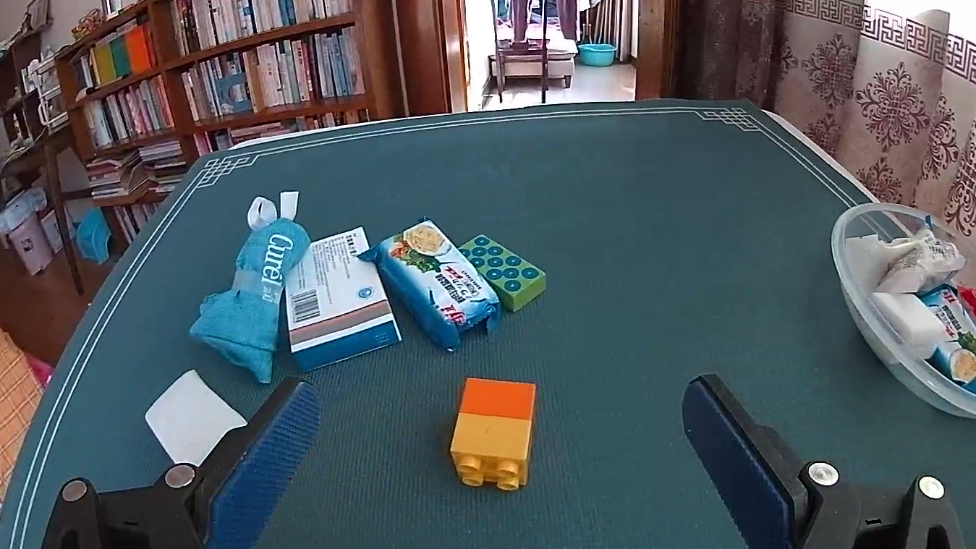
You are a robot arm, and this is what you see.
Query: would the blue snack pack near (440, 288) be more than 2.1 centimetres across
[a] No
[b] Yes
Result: [b]
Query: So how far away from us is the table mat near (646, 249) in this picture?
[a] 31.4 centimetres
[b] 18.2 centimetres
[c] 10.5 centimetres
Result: [a]
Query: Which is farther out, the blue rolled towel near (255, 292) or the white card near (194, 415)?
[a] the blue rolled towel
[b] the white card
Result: [a]
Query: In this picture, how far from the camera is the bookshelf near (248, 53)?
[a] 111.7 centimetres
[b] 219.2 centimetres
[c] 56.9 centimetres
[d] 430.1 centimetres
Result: [a]
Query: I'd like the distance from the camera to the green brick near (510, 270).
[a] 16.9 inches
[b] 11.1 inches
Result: [b]
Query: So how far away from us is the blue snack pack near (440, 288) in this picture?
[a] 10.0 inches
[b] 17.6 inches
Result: [a]
